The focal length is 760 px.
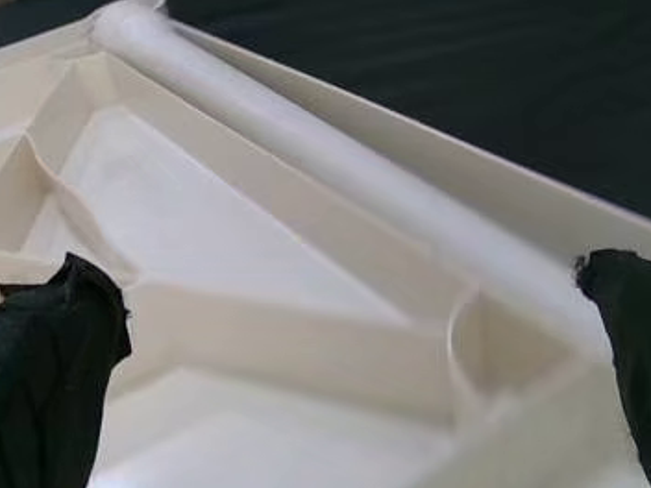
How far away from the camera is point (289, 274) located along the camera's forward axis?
245 mm

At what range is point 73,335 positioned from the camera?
0.280 ft

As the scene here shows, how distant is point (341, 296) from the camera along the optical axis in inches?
9.14

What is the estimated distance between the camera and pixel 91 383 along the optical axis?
0.295 feet

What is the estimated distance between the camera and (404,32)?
0.457m

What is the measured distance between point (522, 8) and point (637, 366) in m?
0.401

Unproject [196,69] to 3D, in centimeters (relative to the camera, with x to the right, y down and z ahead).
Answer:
(-6.1, -8.3, 35.4)

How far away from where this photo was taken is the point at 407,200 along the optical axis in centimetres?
24.2

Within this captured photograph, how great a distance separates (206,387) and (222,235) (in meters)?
0.070

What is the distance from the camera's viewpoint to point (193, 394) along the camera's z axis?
219 mm

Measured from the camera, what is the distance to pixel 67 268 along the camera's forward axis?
10.0 centimetres

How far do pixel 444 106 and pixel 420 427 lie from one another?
202 millimetres

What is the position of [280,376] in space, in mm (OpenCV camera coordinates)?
(-13, 37, 215)

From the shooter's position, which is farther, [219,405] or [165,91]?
[165,91]

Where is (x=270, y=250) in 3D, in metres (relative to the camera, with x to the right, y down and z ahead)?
(-0.019, 0.002, 0.260)

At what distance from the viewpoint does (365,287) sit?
0.769 feet

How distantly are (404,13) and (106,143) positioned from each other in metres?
0.224

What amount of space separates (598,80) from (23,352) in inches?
13.16

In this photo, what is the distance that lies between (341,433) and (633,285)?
11.6cm
